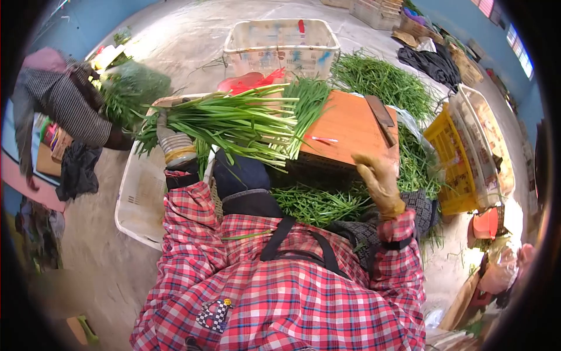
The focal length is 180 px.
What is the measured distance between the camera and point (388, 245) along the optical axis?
0.277m

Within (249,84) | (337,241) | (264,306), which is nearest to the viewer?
(264,306)

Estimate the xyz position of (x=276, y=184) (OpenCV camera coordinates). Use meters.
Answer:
(0.000, 0.090, 0.866)

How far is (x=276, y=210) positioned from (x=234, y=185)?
0.452 ft

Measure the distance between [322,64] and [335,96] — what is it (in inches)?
14.41

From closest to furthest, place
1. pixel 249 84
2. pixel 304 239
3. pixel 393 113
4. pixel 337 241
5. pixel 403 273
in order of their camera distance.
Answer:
pixel 403 273
pixel 304 239
pixel 337 241
pixel 393 113
pixel 249 84

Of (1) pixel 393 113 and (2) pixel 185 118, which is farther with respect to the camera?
(1) pixel 393 113

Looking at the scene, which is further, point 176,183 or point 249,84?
point 249,84

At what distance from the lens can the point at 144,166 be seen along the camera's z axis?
2.275ft

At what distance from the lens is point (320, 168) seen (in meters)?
0.788

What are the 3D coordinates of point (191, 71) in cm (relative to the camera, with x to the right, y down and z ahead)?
(-73.2, -80.7, 127.0)

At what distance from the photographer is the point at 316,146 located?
25.48 inches

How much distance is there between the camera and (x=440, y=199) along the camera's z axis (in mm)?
766

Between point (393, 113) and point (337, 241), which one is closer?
point (337, 241)

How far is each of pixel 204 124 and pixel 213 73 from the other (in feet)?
3.894

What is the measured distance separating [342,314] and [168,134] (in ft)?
1.361

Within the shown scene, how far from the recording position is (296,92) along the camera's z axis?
2.339ft

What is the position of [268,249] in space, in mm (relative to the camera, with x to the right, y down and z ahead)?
(-16, 179, 350)

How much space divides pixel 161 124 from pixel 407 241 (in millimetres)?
550

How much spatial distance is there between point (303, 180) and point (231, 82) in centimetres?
71.1

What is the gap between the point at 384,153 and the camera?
0.618 m

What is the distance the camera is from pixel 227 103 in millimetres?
294

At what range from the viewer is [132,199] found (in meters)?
0.607
